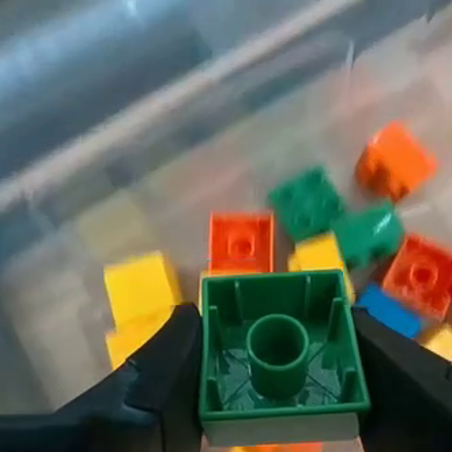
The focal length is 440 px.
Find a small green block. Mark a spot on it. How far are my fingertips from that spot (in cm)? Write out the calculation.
Where the fingertips would meet: at (279, 326), depth ≈ 11.0 cm
Small green block: at (368, 230), depth ≈ 21.2 cm
Ahead = object depth − fingertip depth = 21.2 − 11.0 = 10.2 cm
Right of the fingertips ≈ 5.2 cm
Down from the fingertips ≈ -2.8 cm
Straight-line distance = √(ahead² + right² + down²) = √(10.2² + 5.2² + (-2.8)²) = 11.8 cm
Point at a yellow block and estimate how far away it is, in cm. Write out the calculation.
Location: (144, 294)
Opposite edges: (133, 259), (150, 317)
Span in the image = √((150 − 133)² + (317 − 259)²) = 60 px
Physical span ≈ 3.0 cm
Distance = focal length × physical span / span in the image = 440 × 3.0 / 60 = 22.0 cm
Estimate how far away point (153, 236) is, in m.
0.252
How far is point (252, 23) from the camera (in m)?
0.266
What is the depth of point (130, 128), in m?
0.262
